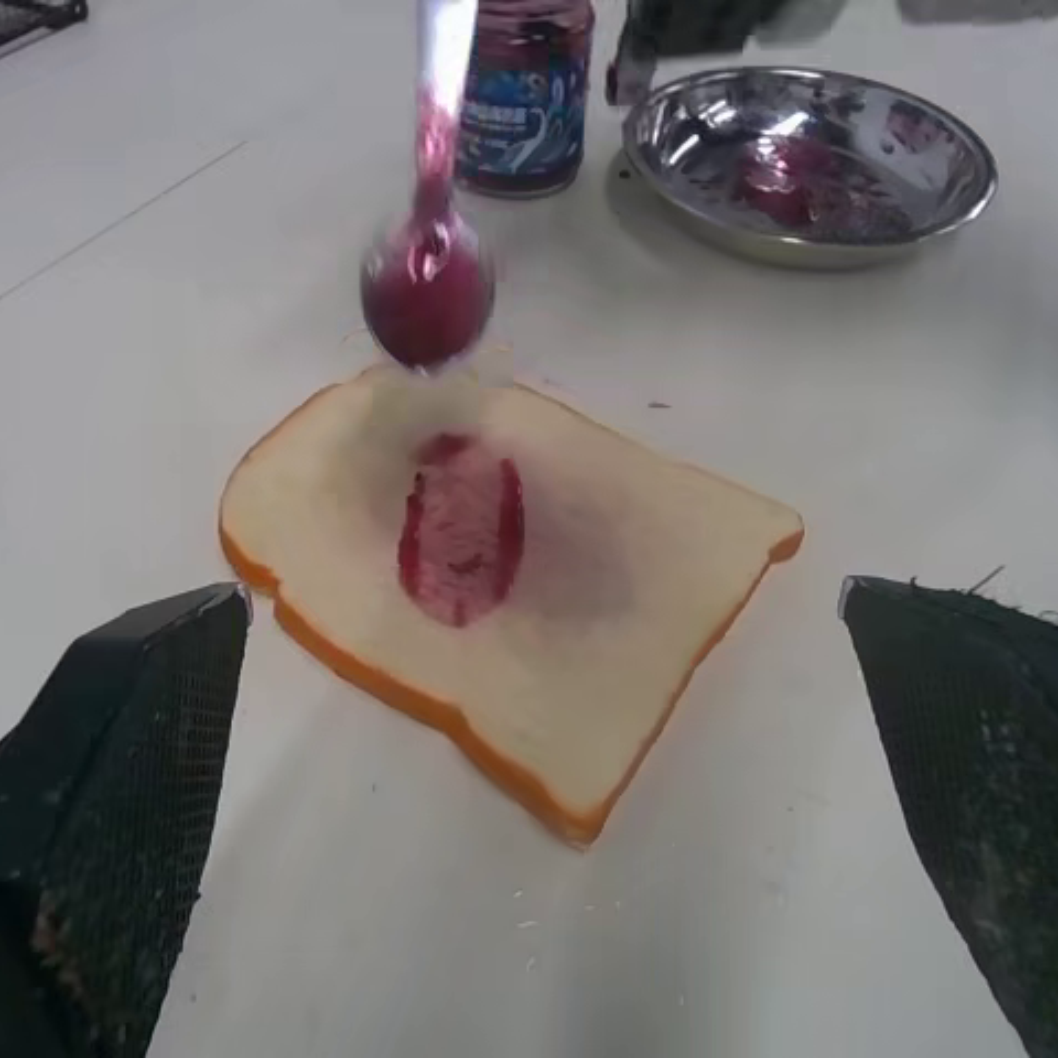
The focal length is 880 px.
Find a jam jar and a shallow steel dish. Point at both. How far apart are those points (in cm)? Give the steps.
Jam jar: pixel (523, 89), depth ≈ 31.5 cm
Shallow steel dish: pixel (810, 159), depth ≈ 36.7 cm
Offset across the image ≈ 12.5 cm
Depth offset = 36.7 − 31.5 = 5.2 cm
Total distance = √(offset across the image² + depth offset²) = √(12.5² + 5.2²) = 13.5 cm
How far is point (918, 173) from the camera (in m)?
0.345
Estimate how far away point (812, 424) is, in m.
0.271
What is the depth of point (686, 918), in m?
0.175
